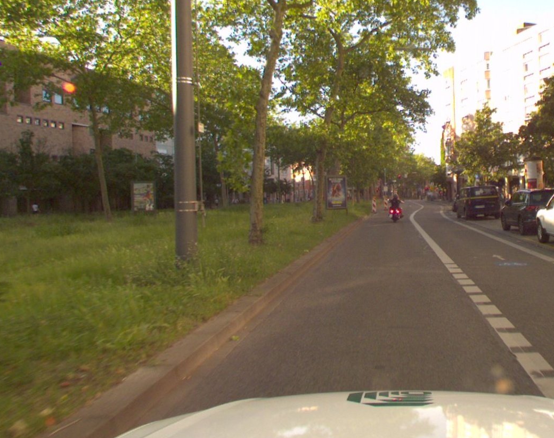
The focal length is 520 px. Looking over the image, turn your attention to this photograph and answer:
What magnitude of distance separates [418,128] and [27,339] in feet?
104

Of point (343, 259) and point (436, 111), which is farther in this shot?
point (436, 111)

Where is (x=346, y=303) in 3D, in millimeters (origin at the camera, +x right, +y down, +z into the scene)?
(1030, 1162, 7242)

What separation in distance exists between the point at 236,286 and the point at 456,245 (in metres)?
8.79

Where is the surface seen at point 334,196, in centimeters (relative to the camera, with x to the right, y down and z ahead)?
(358, -128, 2982)

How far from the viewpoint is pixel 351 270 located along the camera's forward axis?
34.0 feet

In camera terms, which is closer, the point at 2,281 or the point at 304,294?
the point at 2,281

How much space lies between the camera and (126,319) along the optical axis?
5511mm

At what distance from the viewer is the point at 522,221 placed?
56.1 ft

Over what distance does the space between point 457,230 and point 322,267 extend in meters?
11.3

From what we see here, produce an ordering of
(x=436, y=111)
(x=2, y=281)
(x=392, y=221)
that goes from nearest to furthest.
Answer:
(x=2, y=281) → (x=392, y=221) → (x=436, y=111)

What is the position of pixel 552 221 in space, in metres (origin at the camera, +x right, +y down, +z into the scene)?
(7.51, 0.09, 12.88)

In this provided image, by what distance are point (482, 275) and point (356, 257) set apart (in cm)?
387

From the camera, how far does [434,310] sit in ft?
21.0

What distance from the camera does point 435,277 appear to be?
8.84 meters

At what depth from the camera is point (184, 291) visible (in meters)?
7.19

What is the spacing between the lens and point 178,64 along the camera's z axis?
9.01 meters

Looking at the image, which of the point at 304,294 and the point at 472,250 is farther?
the point at 472,250

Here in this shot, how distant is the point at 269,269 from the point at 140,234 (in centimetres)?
1328

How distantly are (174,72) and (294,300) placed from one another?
14.3ft

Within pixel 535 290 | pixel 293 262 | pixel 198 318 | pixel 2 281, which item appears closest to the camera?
pixel 2 281

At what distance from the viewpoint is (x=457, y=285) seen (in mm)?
8058

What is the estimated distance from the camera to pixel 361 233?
1984 cm
